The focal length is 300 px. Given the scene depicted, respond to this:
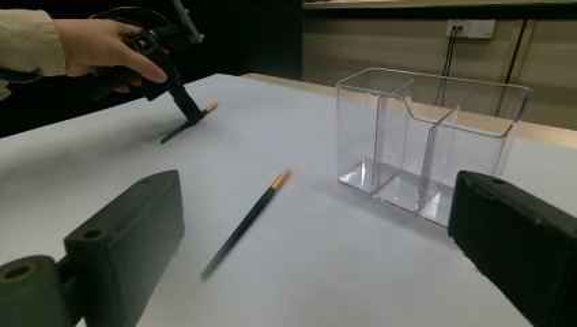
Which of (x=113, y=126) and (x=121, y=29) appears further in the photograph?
(x=113, y=126)

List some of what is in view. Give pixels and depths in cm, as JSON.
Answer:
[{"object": "organiser", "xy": [429, 146], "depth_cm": 20.9}]

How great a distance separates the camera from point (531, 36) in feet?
3.68

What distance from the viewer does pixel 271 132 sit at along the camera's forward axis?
410mm

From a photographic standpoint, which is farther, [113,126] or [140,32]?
[113,126]

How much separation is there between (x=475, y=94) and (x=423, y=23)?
1.34m

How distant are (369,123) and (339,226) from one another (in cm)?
8.8

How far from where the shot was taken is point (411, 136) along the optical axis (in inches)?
8.56

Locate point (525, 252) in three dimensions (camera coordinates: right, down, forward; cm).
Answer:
(5.3, 2.0, 6.5)

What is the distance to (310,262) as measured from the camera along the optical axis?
0.703ft

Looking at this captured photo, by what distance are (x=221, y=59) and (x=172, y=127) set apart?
99.8cm

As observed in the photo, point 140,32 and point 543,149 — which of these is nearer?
point 543,149

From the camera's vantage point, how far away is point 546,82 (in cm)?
115.6

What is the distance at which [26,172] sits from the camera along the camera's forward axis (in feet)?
1.21

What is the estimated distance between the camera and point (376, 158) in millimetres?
250

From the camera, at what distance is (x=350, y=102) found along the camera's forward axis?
0.25 meters

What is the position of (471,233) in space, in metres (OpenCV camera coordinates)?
(0.051, 0.020, 0.082)

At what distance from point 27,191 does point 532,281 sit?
0.44 meters
